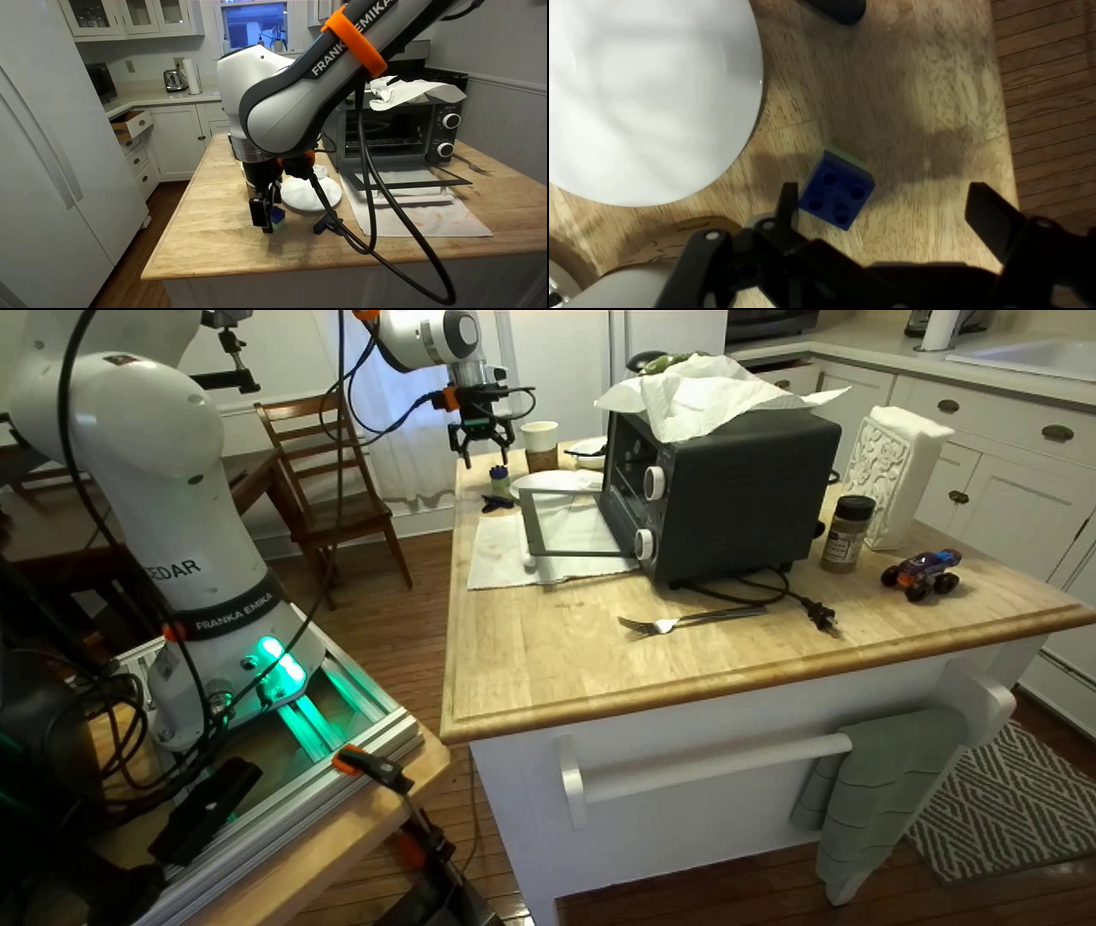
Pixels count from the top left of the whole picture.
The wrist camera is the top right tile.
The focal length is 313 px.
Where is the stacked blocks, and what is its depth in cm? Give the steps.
Position in the image: (837, 190)
Edges: (810, 174), (863, 205)
Size in the image = √((863 − 810)² + (205 − 174)²) = 61 px
Real size ≈ 3.3 cm
Distance = focal length × real size ÷ size in the image = 313 × 3.3 ÷ 61 = 16.9 cm
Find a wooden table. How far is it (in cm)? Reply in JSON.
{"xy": [934, 81], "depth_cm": 19.0}
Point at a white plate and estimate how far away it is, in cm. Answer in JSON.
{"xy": [647, 99], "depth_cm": 19.3}
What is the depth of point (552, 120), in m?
0.198
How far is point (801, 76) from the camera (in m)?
0.194
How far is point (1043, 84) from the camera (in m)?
1.077
